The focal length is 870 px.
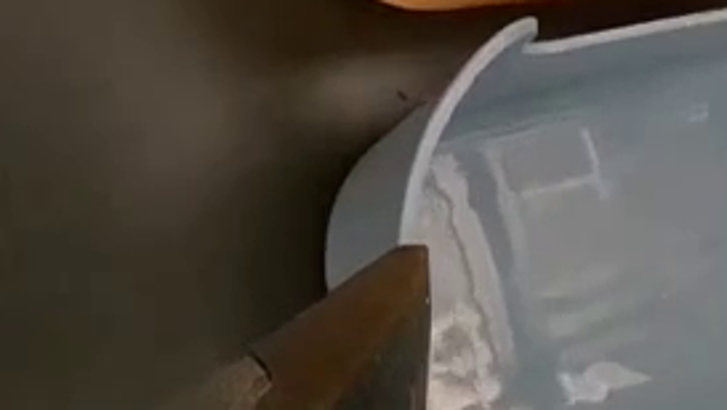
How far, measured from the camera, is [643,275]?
29.0cm

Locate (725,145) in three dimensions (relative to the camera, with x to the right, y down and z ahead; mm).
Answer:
(133, -22, 300)

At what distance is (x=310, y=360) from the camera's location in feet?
0.25

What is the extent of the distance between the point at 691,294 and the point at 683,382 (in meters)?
0.03

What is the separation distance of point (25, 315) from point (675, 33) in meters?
0.18

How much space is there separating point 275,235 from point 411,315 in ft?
0.54

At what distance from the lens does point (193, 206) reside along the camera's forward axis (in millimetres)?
245

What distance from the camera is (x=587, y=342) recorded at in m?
0.28

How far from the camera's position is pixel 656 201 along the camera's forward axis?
0.29 meters

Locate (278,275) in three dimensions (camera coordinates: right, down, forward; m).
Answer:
(-0.023, 0.020, 0.253)

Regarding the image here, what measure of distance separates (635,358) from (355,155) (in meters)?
0.12

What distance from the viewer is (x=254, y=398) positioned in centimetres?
7.0

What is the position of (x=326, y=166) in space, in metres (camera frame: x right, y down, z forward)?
(-0.010, -0.012, 0.257)

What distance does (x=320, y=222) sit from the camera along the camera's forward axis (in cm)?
25.7

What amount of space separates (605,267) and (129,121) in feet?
0.52

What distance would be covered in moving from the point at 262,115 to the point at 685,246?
155 millimetres

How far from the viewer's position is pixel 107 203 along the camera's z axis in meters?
0.24

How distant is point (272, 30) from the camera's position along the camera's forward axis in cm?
25.2
